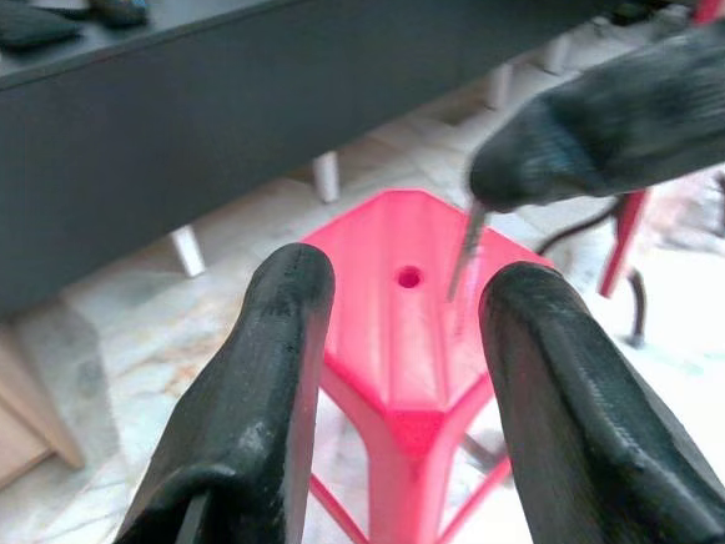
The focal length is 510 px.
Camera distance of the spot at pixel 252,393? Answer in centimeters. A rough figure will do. 6 centimeters or so.
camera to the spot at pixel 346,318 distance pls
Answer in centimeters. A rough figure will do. Approximately 51 centimeters.
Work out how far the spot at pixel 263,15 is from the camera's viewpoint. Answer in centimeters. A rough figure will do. Its depth is about 84 centimeters.
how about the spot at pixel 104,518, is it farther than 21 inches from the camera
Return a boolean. True
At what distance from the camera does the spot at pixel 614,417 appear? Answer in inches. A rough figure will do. It's about 2 inches away.
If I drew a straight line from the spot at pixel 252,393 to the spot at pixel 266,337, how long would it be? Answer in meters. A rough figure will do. Roughly 0.01 meters.
